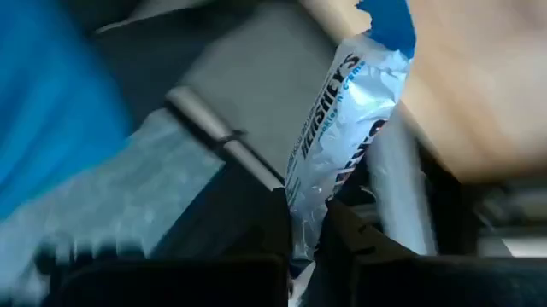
Along the camera's viewing axis, the spot at (303,182) is 0.09 m out.
The distance from the camera to the spot at (491,30) is 0.15 m.
Measured from the camera, the spot at (422,115) is 0.21 m away.
The straight-line distance between the spot at (459,230) and the blue-and-white shiny wrapped packet seen at (338,137) is 0.19 m.
Of the spot at (503,108) and the blue-and-white shiny wrapped packet seen at (338,137), the camera is closer to the blue-and-white shiny wrapped packet seen at (338,137).
The spot at (459,230) has a depth from the camera of 0.21 m.
Looking through the camera, the spot at (435,118) is about 0.21 m away.
The segment joining the spot at (435,118) and the spot at (303,182) has a length of 0.17 m.
